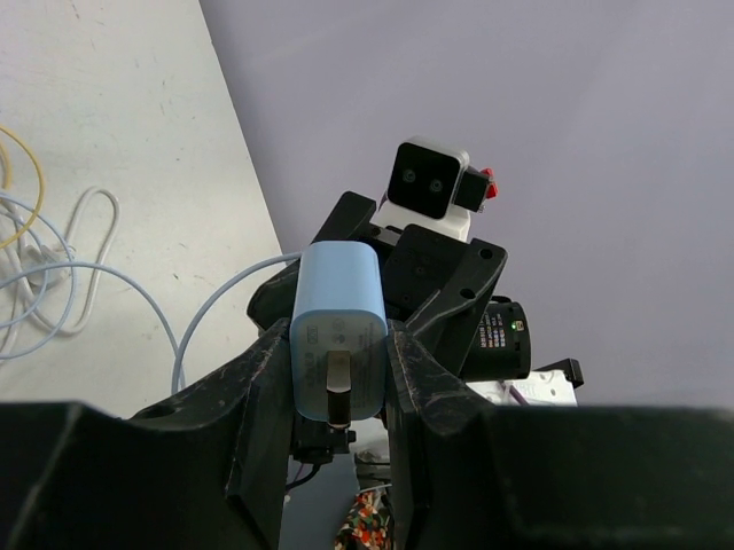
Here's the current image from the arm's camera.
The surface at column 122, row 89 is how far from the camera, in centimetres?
Depth: 53.5 cm.
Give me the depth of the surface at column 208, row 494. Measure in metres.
About 0.065 m.
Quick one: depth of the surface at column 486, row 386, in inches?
I'd say 16.4 in.
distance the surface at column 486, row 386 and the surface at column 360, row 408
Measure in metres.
Looks like 0.316 m.
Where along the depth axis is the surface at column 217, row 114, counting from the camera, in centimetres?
That's 71.4 cm.
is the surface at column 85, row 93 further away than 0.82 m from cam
Nope.
